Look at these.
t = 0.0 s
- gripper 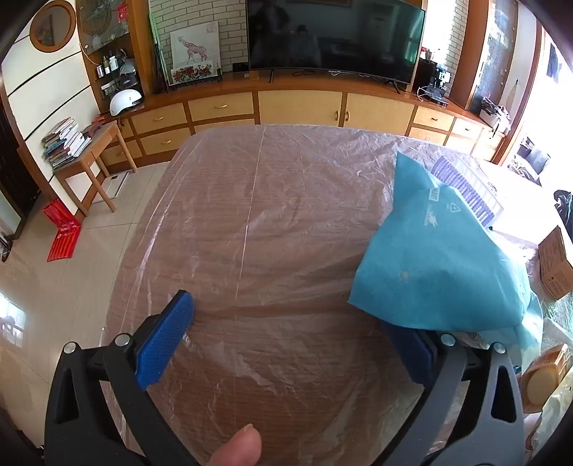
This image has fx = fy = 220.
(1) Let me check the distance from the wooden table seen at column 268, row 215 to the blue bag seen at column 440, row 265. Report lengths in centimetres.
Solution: ~10.0 centimetres
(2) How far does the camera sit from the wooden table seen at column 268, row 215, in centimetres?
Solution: ~13.6 centimetres
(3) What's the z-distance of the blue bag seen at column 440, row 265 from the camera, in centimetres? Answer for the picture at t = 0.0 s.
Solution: ~6.7 centimetres
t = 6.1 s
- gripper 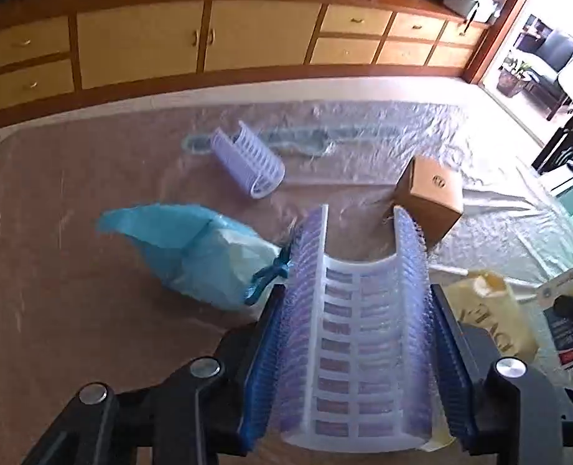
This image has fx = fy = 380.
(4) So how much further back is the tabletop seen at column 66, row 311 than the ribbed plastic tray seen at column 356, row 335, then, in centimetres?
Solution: ~16.1 centimetres
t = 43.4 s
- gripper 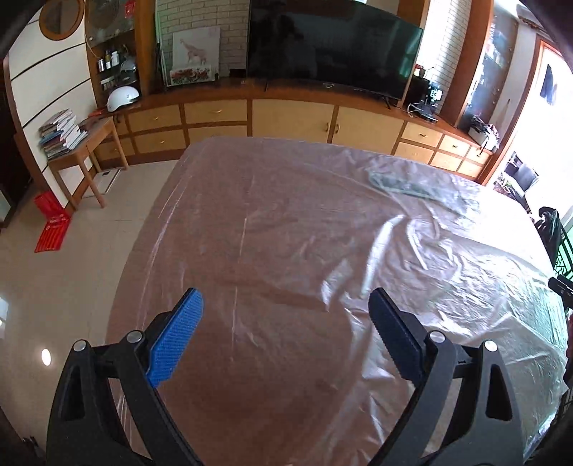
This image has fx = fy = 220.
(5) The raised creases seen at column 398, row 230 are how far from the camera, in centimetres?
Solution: ~18.0 centimetres
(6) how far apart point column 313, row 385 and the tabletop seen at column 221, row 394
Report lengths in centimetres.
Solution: ~5.1 centimetres
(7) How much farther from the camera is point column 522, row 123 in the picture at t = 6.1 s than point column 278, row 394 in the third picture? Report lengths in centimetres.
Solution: 213.2 centimetres
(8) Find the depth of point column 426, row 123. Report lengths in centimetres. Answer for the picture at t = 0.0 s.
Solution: ~129.6 centimetres
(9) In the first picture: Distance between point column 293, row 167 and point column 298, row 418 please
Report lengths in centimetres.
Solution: ~16.1 centimetres
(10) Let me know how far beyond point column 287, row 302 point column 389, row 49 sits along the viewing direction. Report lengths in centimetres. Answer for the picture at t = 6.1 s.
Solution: ~190.1 centimetres
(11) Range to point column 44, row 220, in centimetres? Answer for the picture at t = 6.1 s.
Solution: ~29.0 centimetres
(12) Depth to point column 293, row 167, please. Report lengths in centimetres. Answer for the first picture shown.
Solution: ~16.4 centimetres
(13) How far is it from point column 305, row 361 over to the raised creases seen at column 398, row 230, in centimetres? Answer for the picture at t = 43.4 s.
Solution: ~13.7 centimetres
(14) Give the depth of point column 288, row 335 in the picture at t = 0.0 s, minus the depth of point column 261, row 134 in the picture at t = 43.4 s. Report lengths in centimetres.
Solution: -131.2 centimetres
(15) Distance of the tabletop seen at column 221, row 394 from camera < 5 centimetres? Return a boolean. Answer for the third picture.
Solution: False
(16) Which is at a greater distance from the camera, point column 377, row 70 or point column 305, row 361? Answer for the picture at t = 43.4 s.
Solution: Point column 377, row 70
